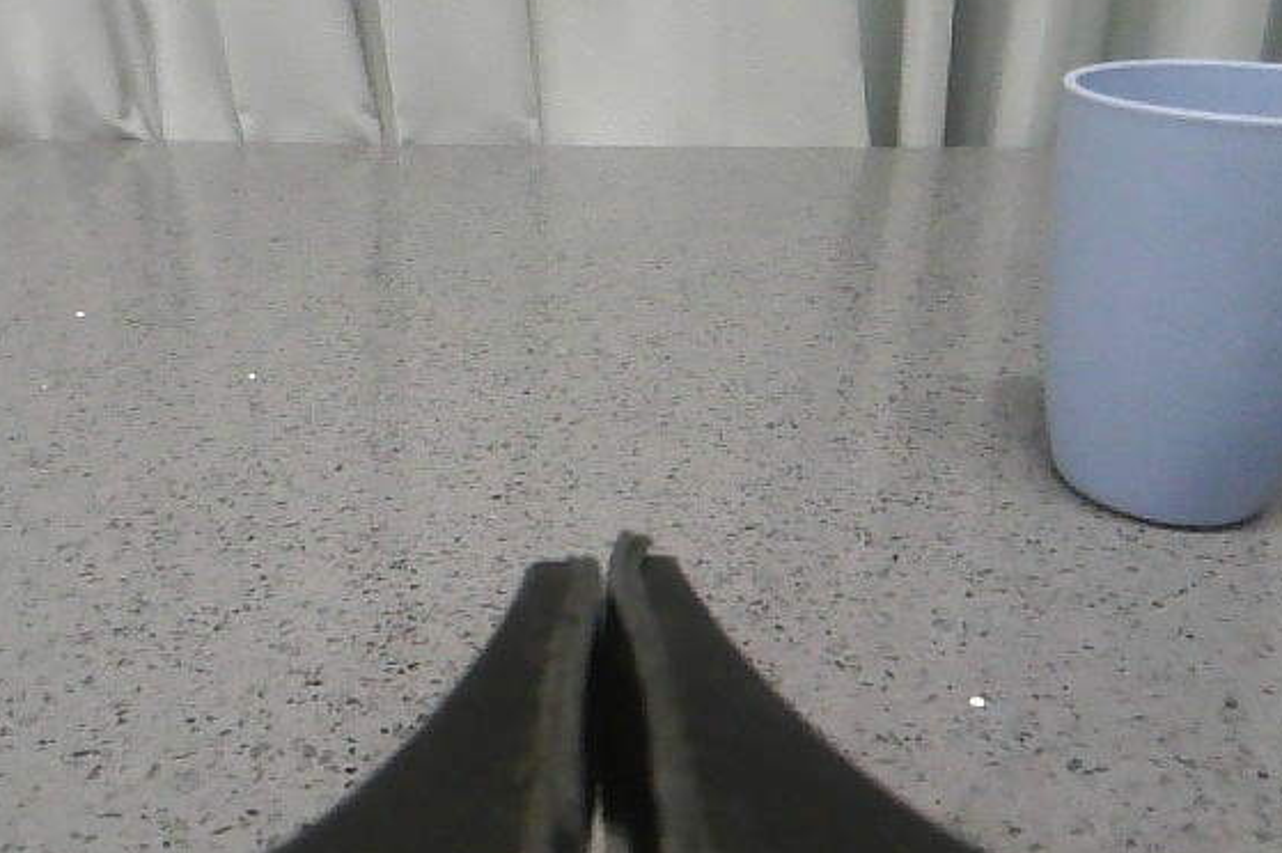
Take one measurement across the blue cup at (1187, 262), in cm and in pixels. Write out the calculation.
Real span ≈ 12.2 cm
Endpoints: (1187, 60), (1187, 528)
Span in pixels = 528 - 60 = 468 px
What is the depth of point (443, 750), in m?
0.079
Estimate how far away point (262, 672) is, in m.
0.236
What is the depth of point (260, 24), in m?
0.648
